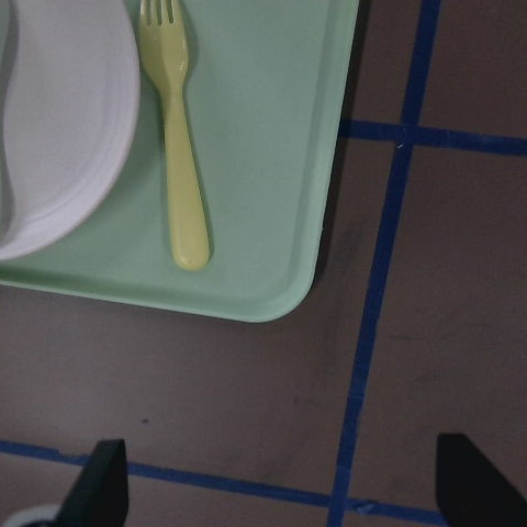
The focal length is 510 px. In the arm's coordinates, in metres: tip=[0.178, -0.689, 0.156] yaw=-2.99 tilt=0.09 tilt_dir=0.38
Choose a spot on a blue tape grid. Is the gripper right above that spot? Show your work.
Blue tape grid: at (407, 134)
Spot straight below the gripper: (285, 328)
Gap right in the image ≈ 0.069 m
Gap up in the image ≈ 0.111 m
Image right, in the arm's axes = (cos(yaw), sin(yaw)) = (cos(-2.99), sin(-2.99)) = (-0.989, -0.151)
Image up, in the arm's axes = (-sin(yaw), cos(yaw)) = (0.151, -0.989)
Move = gap right × image right + gap up × image up = 0.069 × (-0.989, -0.151) + 0.111 × (0.151, -0.989) = (-0.051, -0.120) m
Target = tip + move = (0.178, -0.689) + (-0.051, -0.120) = (0.127, -0.809) m
Length of the move = √((-0.051)² + (-0.120)²) = 0.130 m
Lined up (within 0.02 m)? 0.130 ≥ 0.02, so no
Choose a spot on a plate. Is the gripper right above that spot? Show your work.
Plate: at (70, 82)
Spot straight below the gripper: (285, 328)
Gap right in the image ≈ -0.119 m
Gap up in the image ≈ 0.147 m
Image right, in the arm's axes = (cos(yaw), sin(yaw)) = (cos(-2.99), sin(-2.99)) = (-0.989, -0.151)
Image up, in the arm's axes = (-sin(yaw), cos(yaw)) = (0.151, -0.989)
Move = gap right × image right + gap up × image up = -0.119 × (-0.989, -0.151) + 0.147 × (0.151, -0.989) = (0.140, -0.127) m
Target = tip + move = (0.178, -0.689) + (0.140, -0.127) = (0.318, -0.816) m
Length of the move = √(0.140² + (-0.127)²) = 0.189 m
Lined up (within 0.02 m)? 0.189 ≥ 0.02, so no
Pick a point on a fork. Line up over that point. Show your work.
Fork: at (161, 26)
Spot straight below the gripper: (285, 328)
Gap right in the image ≈ -0.065 m
Gap up in the image ≈ 0.173 m
Image right, in the arm's axes = (cos(yaw), sin(yaw)) = (cos(-2.99), sin(-2.99)) = (-0.989, -0.151)
Image up, in the arm's axes = (-sin(yaw), cos(yaw)) = (0.151, -0.989)
Move = gap right × image right + gap up × image up = -0.065 × (-0.989, -0.151) + 0.173 × (0.151, -0.989) = (0.090, -0.161) m
Target = tip + move = (0.178, -0.689) + (0.090, -0.161) = (0.268, -0.850) m
Length of the move = √(0.090² + (-0.161)²) = 0.184 m
Lined up already (within 0.02 m)? 0.184 ≥ 0.02, so no
